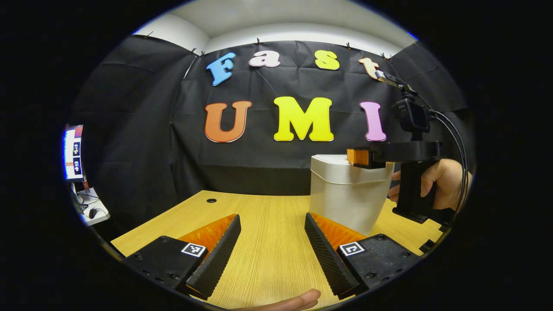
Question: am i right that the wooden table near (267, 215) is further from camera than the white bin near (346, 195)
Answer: Yes.

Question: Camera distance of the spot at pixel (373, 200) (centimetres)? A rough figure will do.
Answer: ~24 cm.

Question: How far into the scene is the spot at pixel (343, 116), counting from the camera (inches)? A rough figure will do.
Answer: ~29 in.

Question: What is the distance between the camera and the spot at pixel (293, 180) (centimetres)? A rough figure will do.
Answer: ~73 cm.

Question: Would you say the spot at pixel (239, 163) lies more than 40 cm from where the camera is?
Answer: Yes.

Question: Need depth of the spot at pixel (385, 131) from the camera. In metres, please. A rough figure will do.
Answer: ~0.67 m.

